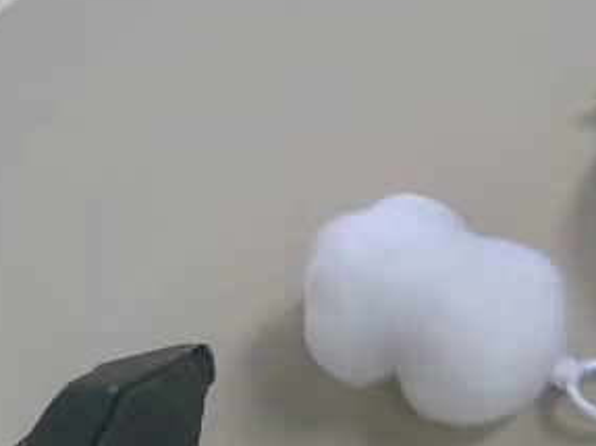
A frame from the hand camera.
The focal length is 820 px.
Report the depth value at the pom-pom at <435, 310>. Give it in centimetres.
Approximately 18.7 centimetres
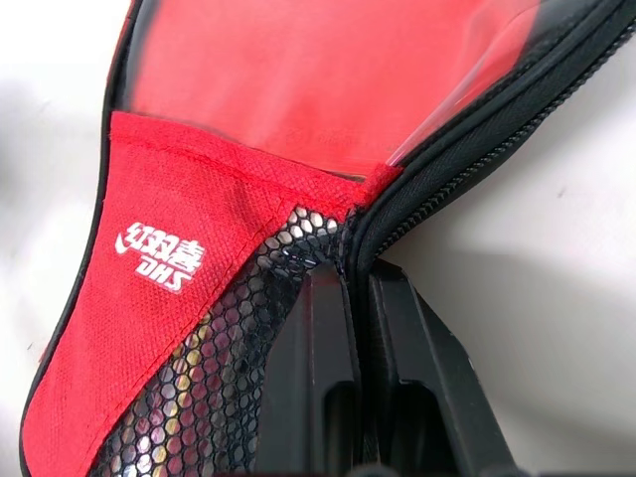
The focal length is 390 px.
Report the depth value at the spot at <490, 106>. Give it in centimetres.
Approximately 7.3 centimetres
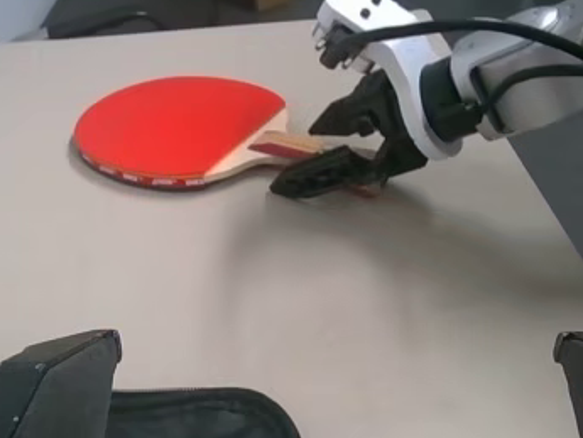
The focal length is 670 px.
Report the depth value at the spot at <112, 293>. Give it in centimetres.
Approximately 37.1 centimetres
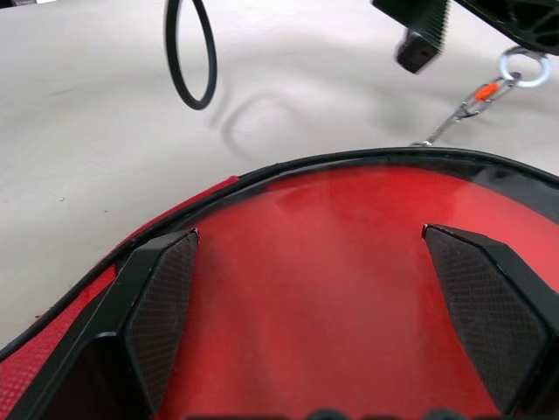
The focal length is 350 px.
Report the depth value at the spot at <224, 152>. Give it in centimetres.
Approximately 15.6 centimetres
